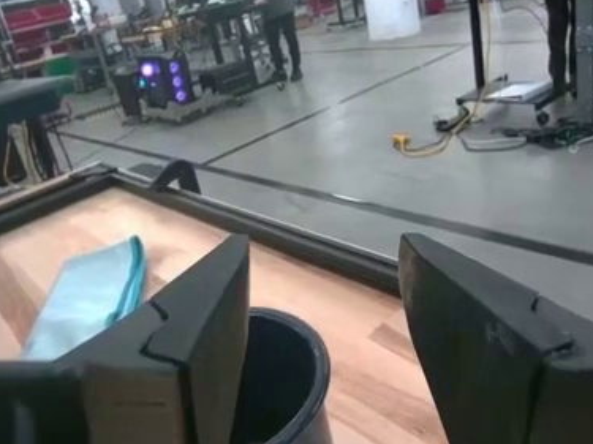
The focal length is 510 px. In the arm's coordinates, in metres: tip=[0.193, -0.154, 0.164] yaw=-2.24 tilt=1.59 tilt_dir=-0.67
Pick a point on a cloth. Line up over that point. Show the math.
Cloth: pixel (95, 293)
Where the gripper would land: below the image
Error right in the image ≈ -0.207 m
Error up in the image ≈ 0.312 m
Image right, in the arm's axes = (cos(yaw), sin(yaw)) = (cos(-2.24), sin(-2.24)) = (-0.620, -0.784)
Image up, in the arm's axes = (-sin(yaw), cos(yaw)) = (0.784, -0.620)
Move = error right * image right + error up * image up = -0.207 * (-0.620, -0.784) + 0.312 * (0.784, -0.620) = (0.373, -0.031) m
Goal = tip + move = (0.193, -0.154) + (0.373, -0.031) = (0.566, -0.185) m
Length of the move = sqrt(0.373^2 + (-0.031)^2) = 0.374 m
Lined up before the move (within 0.02 m)? 0.374 >= 0.02, so no
